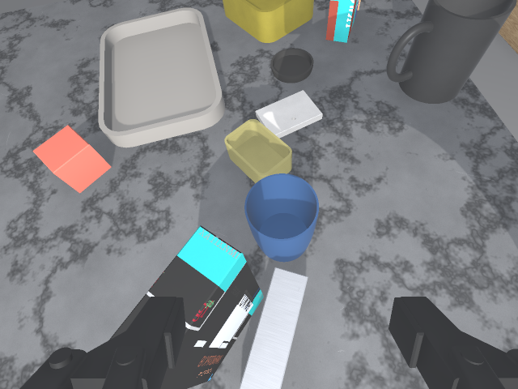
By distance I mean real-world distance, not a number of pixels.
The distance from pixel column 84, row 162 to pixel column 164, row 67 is 0.19m.
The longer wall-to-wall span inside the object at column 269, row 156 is 0.06m.
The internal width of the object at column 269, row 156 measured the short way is 0.04m.
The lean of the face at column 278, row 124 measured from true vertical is 90 deg.
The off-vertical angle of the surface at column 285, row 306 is 90 deg.
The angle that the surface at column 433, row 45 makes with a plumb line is 0 deg.
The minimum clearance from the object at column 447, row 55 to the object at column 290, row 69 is 0.10m.
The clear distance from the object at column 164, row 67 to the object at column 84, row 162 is 0.02m.
